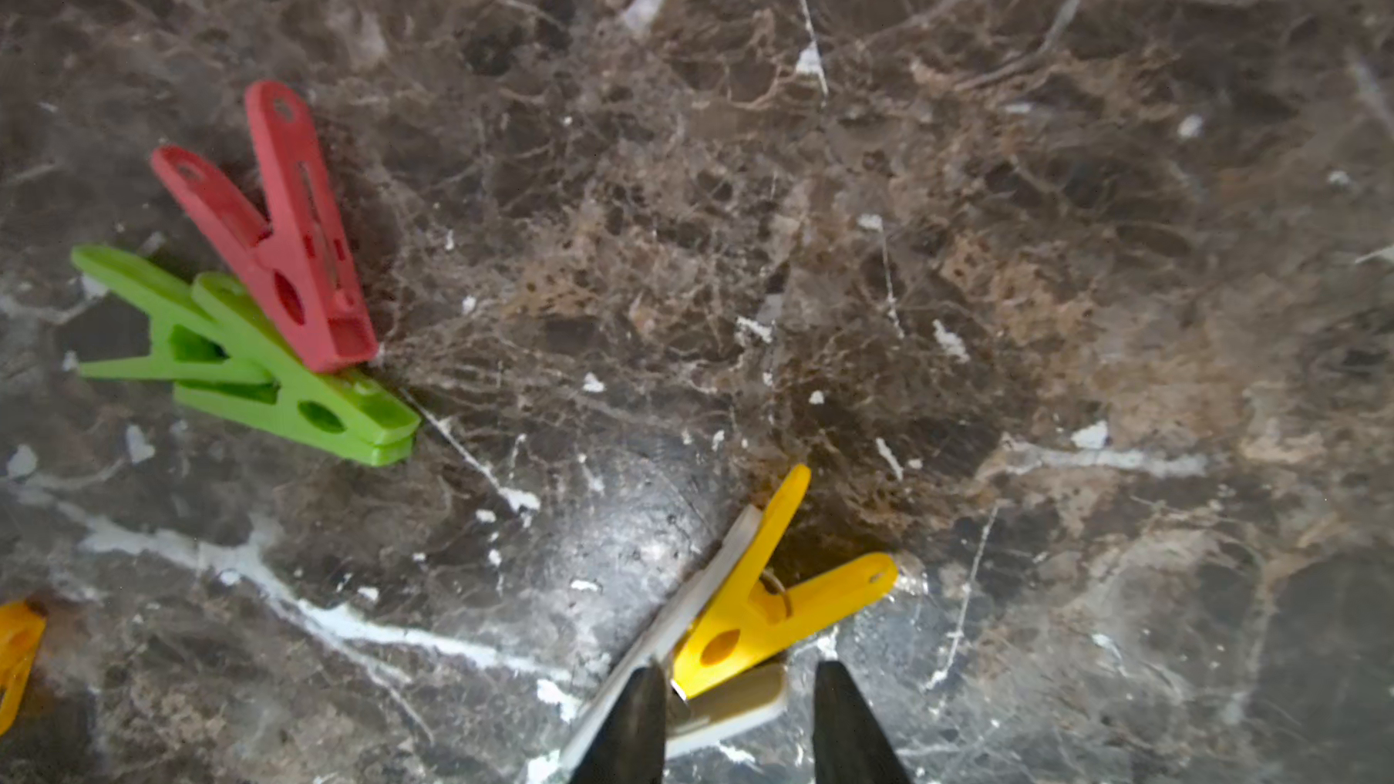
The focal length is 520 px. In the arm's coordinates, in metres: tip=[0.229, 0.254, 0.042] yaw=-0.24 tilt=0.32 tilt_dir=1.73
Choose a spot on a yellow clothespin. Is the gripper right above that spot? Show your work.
Yellow clothespin: at (752, 624)
Spot straight below the gripper: (751, 627)
Offset right in the image ≈ 0.001 m
Offset up in the image ≈ 0.001 m
Image right, in the arm's axes = (cos(yaw), sin(yaw)) = (cos(-0.24), sin(-0.24)) = (0.971, -0.238)
Image up, in the arm's axes = (-sin(yaw), cos(yaw)) = (0.238, 0.971)
Move = offset right × image right + offset up × image up = 0.001 × (0.971, -0.238) + 0.001 × (0.238, 0.971) = (0.001, 0.001) m
Target = tip + move = (0.229, 0.254) + (0.001, 0.001) = (0.230, 0.255) m
Length of the move = √(0.001² + 0.001²) = 0.001 m
Lined up (within 0.02 m)? 0.001 < 0.02, so yes
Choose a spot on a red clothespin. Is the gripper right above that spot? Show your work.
Red clothespin: at (290, 260)
Spot straight below the gripper: (751, 627)
Offset right in the image ≈ -0.099 m
Offset up in the image ≈ 0.073 m
Image right, in the arm's axes = (cos(yaw), sin(yaw)) = (cos(-0.24), sin(-0.24)) = (0.971, -0.238)
Image up, in the arm's axes = (-sin(yaw), cos(yaw)) = (0.238, 0.971)
Move = offset right × image right + offset up × image up = -0.099 × (0.971, -0.238) + 0.073 × (0.238, 0.971) = (-0.079, 0.094) m
Target = tip + move = (0.229, 0.254) + (-0.079, 0.094) = (0.150, 0.348) m
Length of the move = √((-0.079)² + 0.094²) = 0.123 m
Lined up (within 0.02 m)? 0.123 ≥ 0.02, so no
